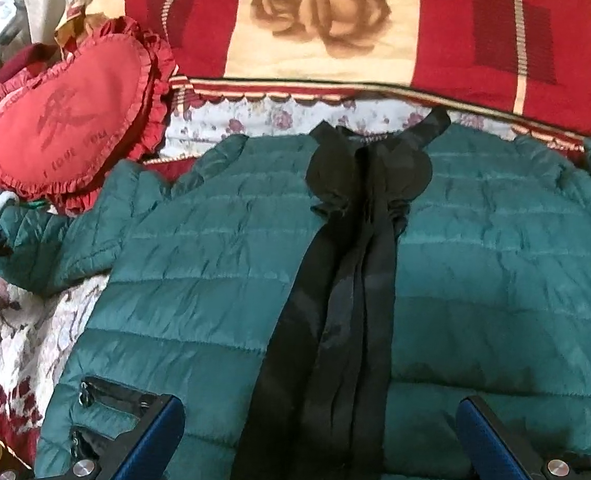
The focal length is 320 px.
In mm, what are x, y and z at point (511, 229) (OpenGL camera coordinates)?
(150, 15, -191)

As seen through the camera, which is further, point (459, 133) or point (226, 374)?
point (459, 133)

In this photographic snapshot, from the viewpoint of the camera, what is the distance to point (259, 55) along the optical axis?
0.421 meters

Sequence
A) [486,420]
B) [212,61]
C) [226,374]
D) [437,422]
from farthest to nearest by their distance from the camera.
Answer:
[212,61], [226,374], [437,422], [486,420]

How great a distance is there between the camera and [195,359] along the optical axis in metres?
0.172

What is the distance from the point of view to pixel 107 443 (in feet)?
0.502

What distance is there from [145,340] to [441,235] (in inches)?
8.36

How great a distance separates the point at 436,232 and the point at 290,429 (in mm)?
153

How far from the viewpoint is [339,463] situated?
115 mm

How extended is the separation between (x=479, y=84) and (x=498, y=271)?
0.969ft

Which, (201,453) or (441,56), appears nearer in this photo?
(201,453)

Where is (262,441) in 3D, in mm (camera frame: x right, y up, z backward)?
(-17, -90, -125)

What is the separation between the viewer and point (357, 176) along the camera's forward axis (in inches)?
10.88

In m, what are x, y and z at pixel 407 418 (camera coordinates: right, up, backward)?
(0.049, -0.077, -0.120)

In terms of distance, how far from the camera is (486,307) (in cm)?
15.0

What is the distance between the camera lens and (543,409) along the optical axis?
0.102 m

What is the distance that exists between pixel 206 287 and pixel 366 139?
24.9 centimetres

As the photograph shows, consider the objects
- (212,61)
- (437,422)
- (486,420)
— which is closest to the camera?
(486,420)

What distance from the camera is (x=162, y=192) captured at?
325 mm

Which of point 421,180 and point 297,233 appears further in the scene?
point 421,180

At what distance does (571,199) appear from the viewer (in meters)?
0.196

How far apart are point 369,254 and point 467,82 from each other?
307 mm

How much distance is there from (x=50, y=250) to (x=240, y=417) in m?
0.464
